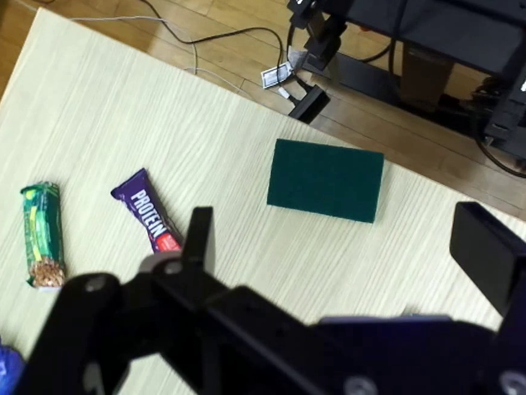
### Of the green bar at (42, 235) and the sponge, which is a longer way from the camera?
green bar

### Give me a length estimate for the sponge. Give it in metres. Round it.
0.11

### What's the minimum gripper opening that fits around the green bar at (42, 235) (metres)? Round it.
0.05

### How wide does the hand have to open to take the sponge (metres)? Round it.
0.07

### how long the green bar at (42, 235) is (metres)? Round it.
0.13

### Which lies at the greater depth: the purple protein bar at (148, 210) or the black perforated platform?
purple protein bar

